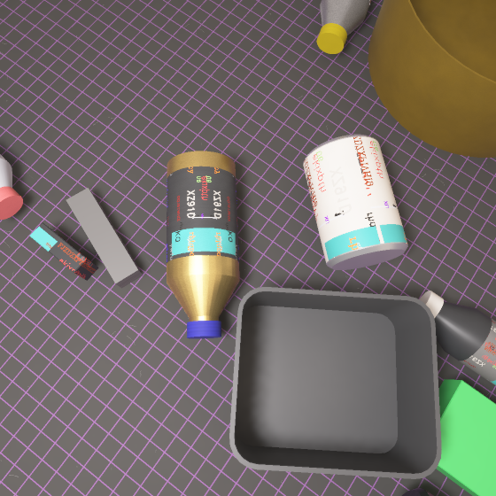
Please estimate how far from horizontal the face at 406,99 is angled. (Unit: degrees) 88
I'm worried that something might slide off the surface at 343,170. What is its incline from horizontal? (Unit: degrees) 21
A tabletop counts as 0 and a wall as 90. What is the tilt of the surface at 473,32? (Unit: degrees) 0
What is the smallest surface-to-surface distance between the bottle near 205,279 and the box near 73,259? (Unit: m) 0.070
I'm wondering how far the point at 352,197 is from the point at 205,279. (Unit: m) 0.144
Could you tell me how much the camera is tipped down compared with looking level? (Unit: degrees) 75
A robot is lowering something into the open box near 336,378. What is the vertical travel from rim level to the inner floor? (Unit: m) 0.080
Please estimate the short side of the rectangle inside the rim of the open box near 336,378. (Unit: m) 0.124
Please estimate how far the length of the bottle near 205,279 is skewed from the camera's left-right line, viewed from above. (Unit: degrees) 88
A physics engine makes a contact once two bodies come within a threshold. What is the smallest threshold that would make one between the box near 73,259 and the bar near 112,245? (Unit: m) 0.008
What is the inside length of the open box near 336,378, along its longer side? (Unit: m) 0.147
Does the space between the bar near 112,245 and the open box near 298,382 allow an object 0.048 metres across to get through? Yes
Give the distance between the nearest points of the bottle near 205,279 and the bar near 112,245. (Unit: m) 0.028
